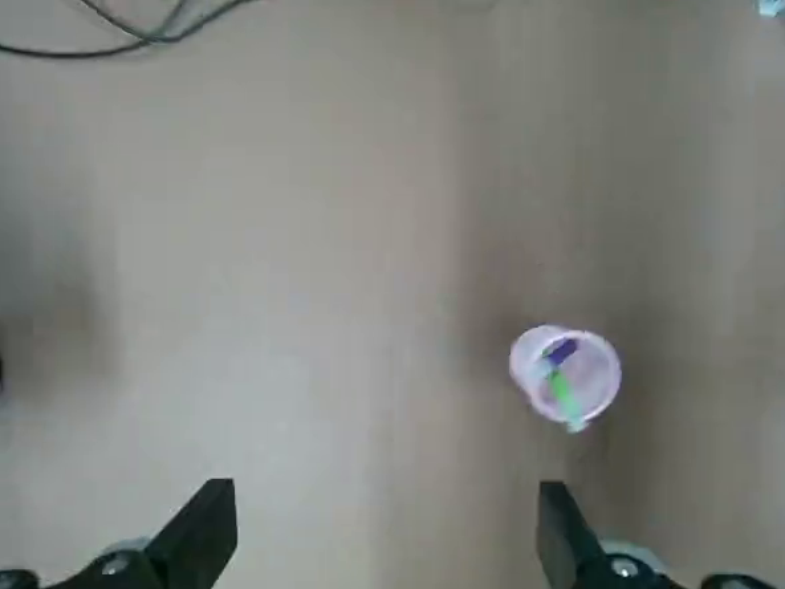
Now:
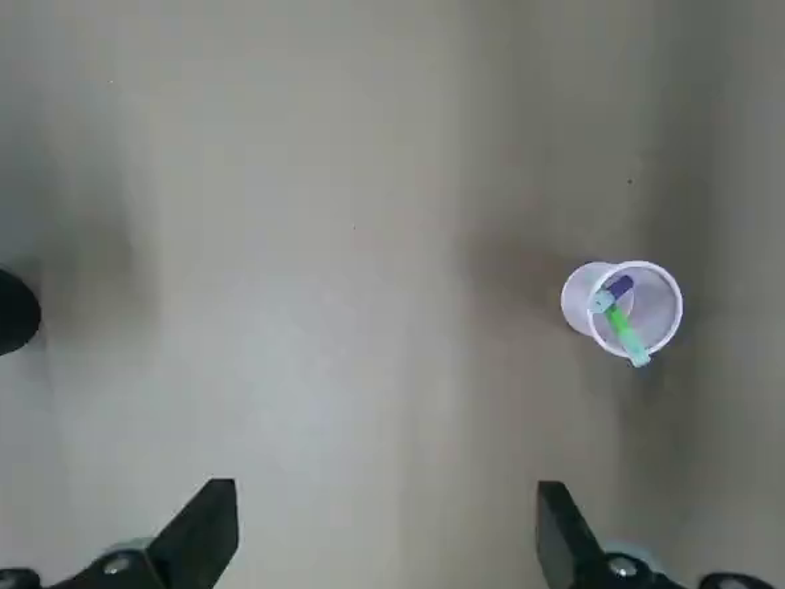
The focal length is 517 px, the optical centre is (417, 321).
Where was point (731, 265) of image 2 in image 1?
[671, 329]
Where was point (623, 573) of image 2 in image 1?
on the gripper
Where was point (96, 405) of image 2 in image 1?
[56, 464]
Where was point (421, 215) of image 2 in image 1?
[375, 282]
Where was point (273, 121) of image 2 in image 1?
[235, 193]
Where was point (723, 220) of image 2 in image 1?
[662, 287]
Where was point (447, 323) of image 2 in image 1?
[401, 384]
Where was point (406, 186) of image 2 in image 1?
[361, 254]
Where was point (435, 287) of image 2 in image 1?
[389, 349]
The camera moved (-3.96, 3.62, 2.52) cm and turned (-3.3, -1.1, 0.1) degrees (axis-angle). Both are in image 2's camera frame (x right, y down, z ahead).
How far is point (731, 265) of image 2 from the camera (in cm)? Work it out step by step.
Match in image 1: (671, 329)
Lens distortion: small
Without the rotation = (671, 329) rotated by (3.3, 1.1, -0.1) degrees = (684, 299)
Shift in x = 684 - 731 = -47 px
Pixels from centre = 684 - 417 = 267 px
Depth = (focal length * move right - pixels from centre * move ahead) / shift = (517 * (-3.96) - 267 * 2.52) / (-47) = (-2047.32 - 672.84) / (-47) = -2720.16 / (-47) = 57.9 cm
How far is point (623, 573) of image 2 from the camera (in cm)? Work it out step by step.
Match in image 1: it moves with the camera, so can't triangulate
Estimated depth ~ 9.3 cm
